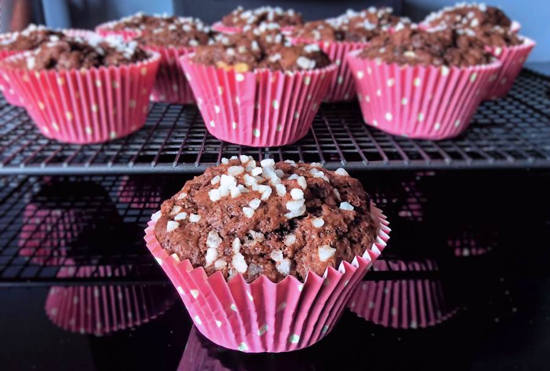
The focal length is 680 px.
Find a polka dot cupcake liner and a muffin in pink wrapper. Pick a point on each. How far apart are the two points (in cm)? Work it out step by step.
Polka dot cupcake liner: pixel (266, 300), depth ≈ 20.5 cm
Muffin in pink wrapper: pixel (264, 258), depth ≈ 20.4 cm
Gap in the image plane ≈ 1.3 cm
Depth gap = 20.5 − 20.4 = 0.1 cm
Total distance = √(gap in the image plane² + depth gap²) = √(1.3² + 0.1²) = 1.3 cm
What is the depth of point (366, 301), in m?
0.26
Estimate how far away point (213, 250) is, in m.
0.20
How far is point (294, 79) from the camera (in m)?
0.28
